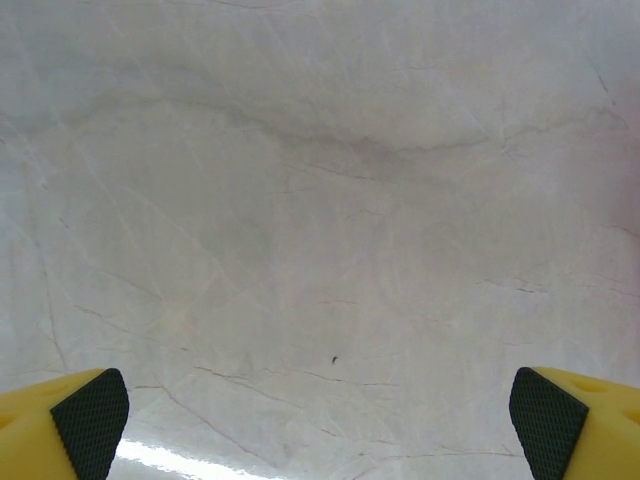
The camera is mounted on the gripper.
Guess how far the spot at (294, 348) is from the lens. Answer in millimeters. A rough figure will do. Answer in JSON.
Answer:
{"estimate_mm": 170}
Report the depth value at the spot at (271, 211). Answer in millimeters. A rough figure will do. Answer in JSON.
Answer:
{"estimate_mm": 169}
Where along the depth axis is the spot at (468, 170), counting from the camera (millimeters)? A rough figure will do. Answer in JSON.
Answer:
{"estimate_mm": 187}
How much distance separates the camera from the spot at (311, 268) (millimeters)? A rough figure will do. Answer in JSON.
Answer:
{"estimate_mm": 172}
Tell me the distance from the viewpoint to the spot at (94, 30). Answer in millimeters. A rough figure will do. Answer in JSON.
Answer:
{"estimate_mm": 156}
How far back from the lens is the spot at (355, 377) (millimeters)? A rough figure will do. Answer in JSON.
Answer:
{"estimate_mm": 175}
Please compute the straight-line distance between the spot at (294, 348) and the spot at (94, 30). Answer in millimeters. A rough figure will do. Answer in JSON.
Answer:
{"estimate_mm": 154}
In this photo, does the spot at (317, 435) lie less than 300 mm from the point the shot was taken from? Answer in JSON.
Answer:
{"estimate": true}
